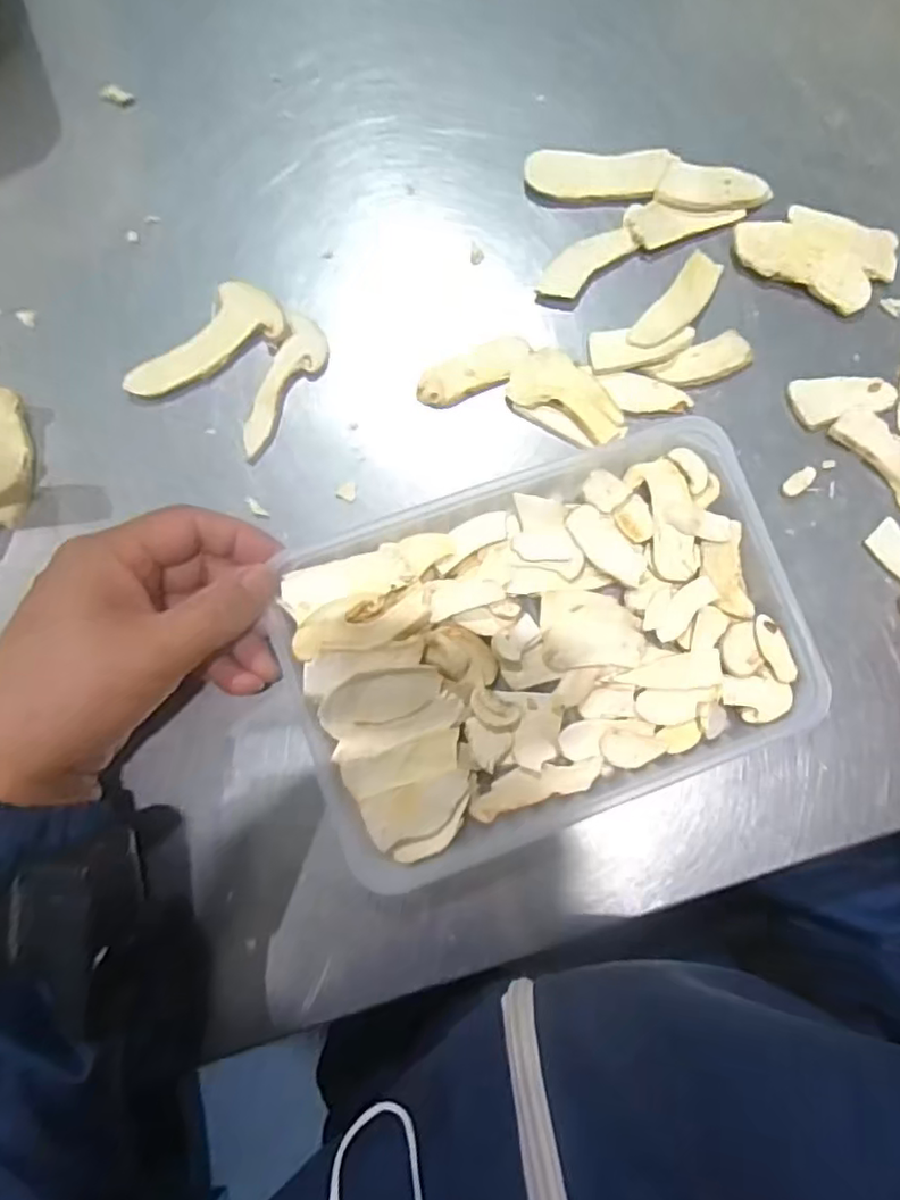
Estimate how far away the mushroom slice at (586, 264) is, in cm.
37.6
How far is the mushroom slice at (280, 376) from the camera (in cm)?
35.4
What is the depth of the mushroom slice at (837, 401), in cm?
37.8
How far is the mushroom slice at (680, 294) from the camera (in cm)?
37.6
